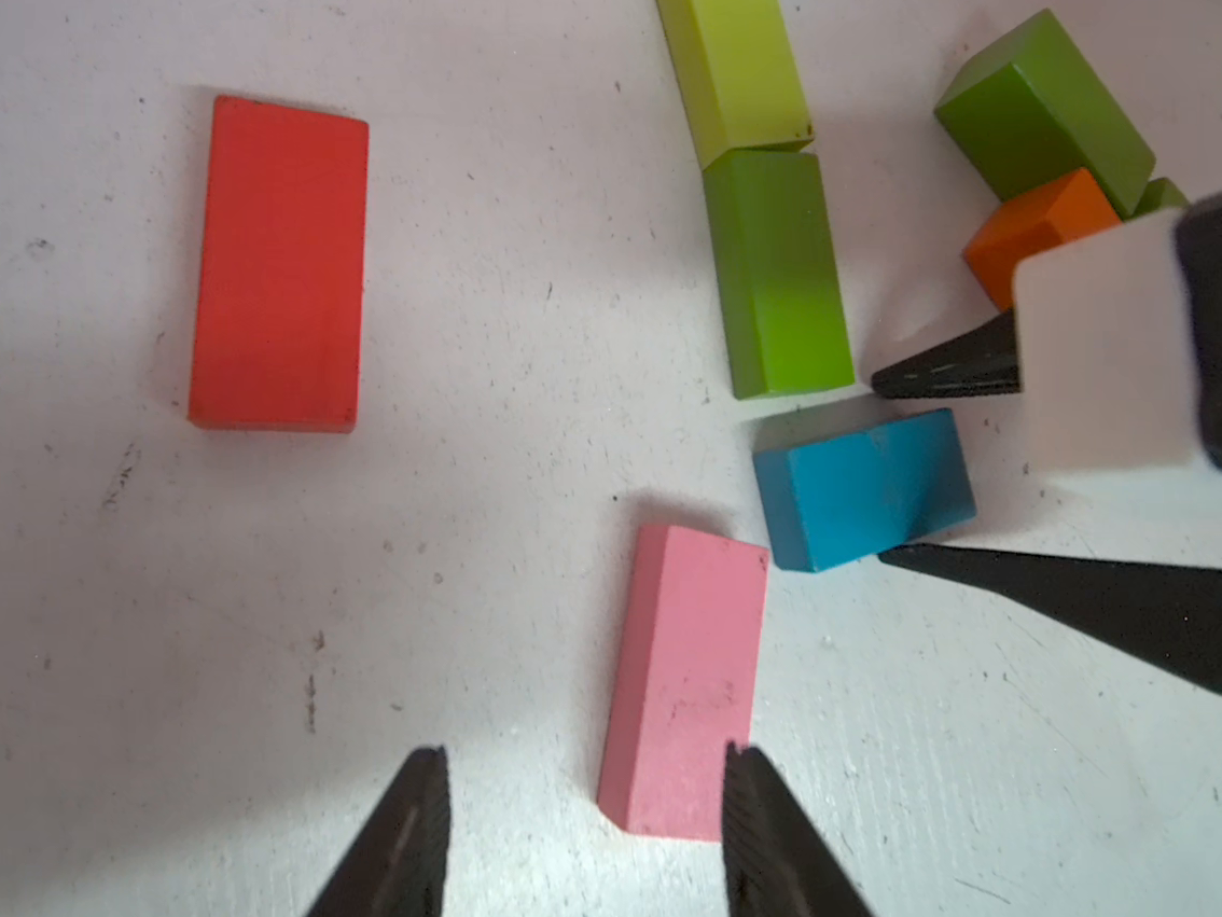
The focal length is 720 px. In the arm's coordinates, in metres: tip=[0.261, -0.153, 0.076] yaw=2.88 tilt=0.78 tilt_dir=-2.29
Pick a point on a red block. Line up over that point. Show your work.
Red block: pixel (282, 259)
Spot straight below the gripper: (458, 698)
Gap right in the image ≈ -0.041 m
Gap up in the image ≈ 0.081 m
Image right, in the arm's axes = (cos(yaw), sin(yaw)) = (cos(2.88), sin(2.88)) = (-0.966, 0.259)
Image up, in the arm's axes = (-sin(yaw), cos(yaw)) = (-0.259, -0.966)
Move = gap right * image right + gap up * image up = -0.041 * (-0.966, 0.259) + 0.081 * (-0.259, -0.966) = (0.019, -0.089) m
New position = tip + move = (0.261, -0.153) + (0.019, -0.089) = (0.280, -0.242) m
Distance to move = sqrt(0.019^2 + (-0.089)^2) = 0.091 m
Lined up already (within 0.02 m)? 0.091 >= 0.02, so no
